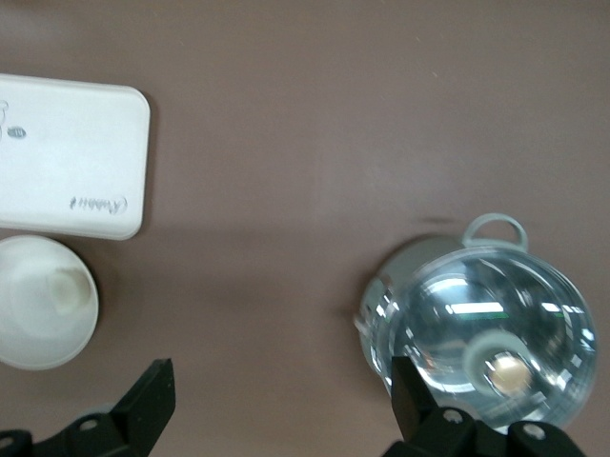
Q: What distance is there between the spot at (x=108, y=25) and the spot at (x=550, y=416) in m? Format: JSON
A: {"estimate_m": 0.78}
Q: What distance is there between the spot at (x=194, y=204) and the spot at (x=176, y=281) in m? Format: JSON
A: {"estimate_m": 0.12}
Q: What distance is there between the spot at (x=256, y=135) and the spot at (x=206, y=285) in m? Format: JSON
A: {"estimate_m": 0.23}
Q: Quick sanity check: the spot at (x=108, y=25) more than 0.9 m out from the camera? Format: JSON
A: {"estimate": false}
